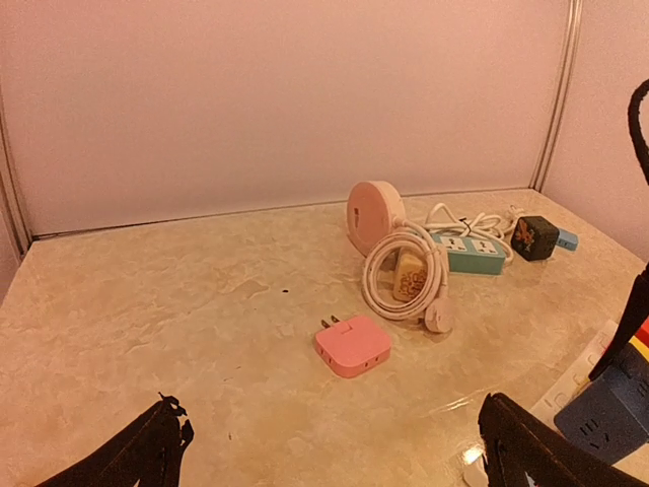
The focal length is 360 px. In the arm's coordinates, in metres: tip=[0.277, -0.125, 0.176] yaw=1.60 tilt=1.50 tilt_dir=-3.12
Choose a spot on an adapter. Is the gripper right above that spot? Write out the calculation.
Adapter: pixel (352, 345)
Spot straight below the gripper: below the picture
Offset right in the picture ≈ 0.039 m
Offset up in the picture ≈ 0.178 m
Picture right, in the arm's axes = (cos(yaw), sin(yaw)) = (cos(1.60), sin(1.60)) = (-0.029, 1.000)
Picture up, in the arm's axes = (-sin(yaw), cos(yaw)) = (-1.000, -0.029)
Move = offset right · picture right + offset up · picture up = 0.039 · (-0.029, 1.000) + 0.178 · (-1.000, -0.029) = (-0.179, 0.034) m
New position = tip + move = (0.277, -0.125) + (-0.179, 0.034) = (0.098, -0.091) m
Length of the move = √((-0.179)² + 0.034²) = 0.182 m
Lined up (within 0.02 m)? 0.182 ≥ 0.02, so no
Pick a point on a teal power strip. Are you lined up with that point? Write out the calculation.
Teal power strip: pixel (472, 256)
Spot straight below the gripper: below the picture
Offset right in the picture ≈ 0.215 m
Offset up in the picture ≈ 0.334 m
Picture right, in the arm's axes = (cos(yaw), sin(yaw)) = (cos(1.60), sin(1.60)) = (-0.029, 1.000)
Picture up, in the arm's axes = (-sin(yaw), cos(yaw)) = (-1.000, -0.029)
Move = offset right · picture right + offset up · picture up = 0.215 · (-0.029, 1.000) + 0.334 · (-1.000, -0.029) = (-0.340, 0.205) m
New position = tip + move = (0.277, -0.125) + (-0.340, 0.205) = (-0.063, 0.080) m
Length of the move = √((-0.340)² + 0.205²) = 0.397 m
Lined up (within 0.02 m)? 0.397 ≥ 0.02, so no
